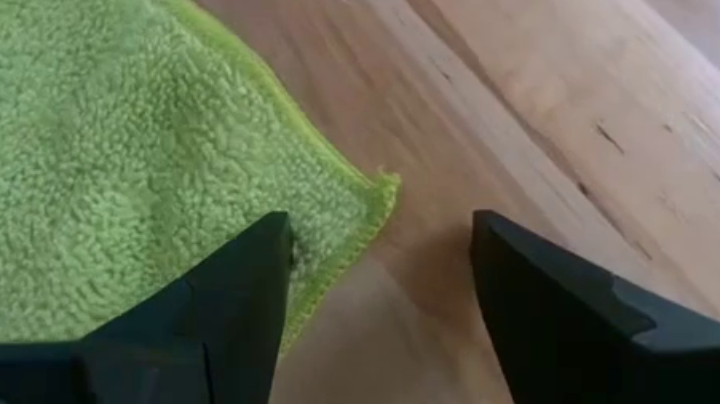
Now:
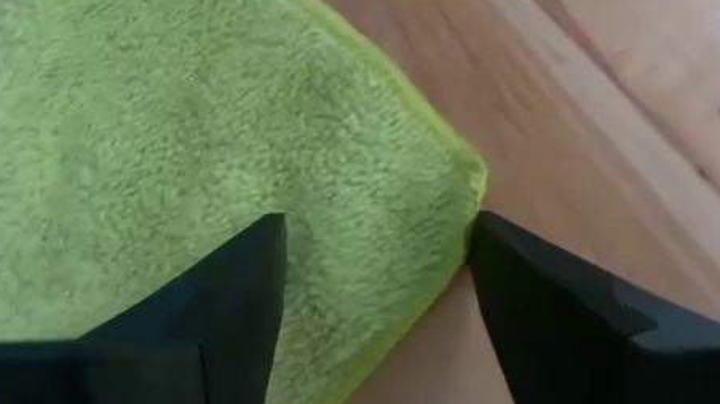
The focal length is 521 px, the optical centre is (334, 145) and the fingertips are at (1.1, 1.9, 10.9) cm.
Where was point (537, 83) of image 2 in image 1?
[425, 99]
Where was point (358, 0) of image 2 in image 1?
[249, 18]
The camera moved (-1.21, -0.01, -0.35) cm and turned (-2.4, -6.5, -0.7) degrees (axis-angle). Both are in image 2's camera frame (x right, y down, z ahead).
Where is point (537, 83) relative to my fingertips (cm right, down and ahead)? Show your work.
Same point in image 1: (425, 99)
Lens distortion: small
Corrected for the turn = (425, 99) rotated by (2.4, 6.5, 0.7) degrees = (489, 77)
Parallax in x = 489 - 537 = -48 px
Pixels from centre = 489 - 334 = 155 px
Depth = (focal length * move right - pixels from centre * move ahead) / parallax = (521 * (-1.21) - 155 * (-0.35)) / (-48) = (-630.41 - (-54.25)) / (-48) = -576.16 / (-48) = 12.0 cm
Right of the camera = (x - centre x) * depth / focal length = (537 - 334) * 12.0 / 521 = 4.7 cm
Down from the camera = (y - centre y) * depth / focal length = (83 - 145) * 12.0 / 521 = -1.4 cm
From the fingertips = (right, down, depth) - fingertips = (4.7, -1.4, 12.0) - (1.1, 1.9, 10.9) = (3.6, -3.3, 1.1) cm
Between the fingers? no
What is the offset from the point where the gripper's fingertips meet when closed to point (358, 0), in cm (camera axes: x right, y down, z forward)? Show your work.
Same point in image 1: (249, 18)
Lens distortion: small
Corrected for the turn = (249, 18) rotated by (2.4, 6.5, 0.7) degrees = (310, -4)
Parallax in x = 310 - 358 = -48 px
Pixels from centre = 310 - 334 = -24 px
Depth = (focal length * move right - pixels from centre * move ahead) / parallax = (521 * (-1.21) - (-24) * (-0.35)) / (-48) = (-630.41 - 8.4) / (-48) = -638.81 / (-48) = 13.3 cm
Right of the camera = (x - centre x) * depth / focal length = (358 - 334) * 13.3 / 521 = 0.6 cm
Down from the camera = (y - centre y) * depth / focal length = (0 - 145) * 13.3 / 521 = -3.7 cm
From the fingertips = (right, down, depth) - fingertips = (0.6, -3.7, 13.3) - (1.1, 1.9, 10.9) = (-0.5, -5.6, 2.4) cm
Between the fingers? no
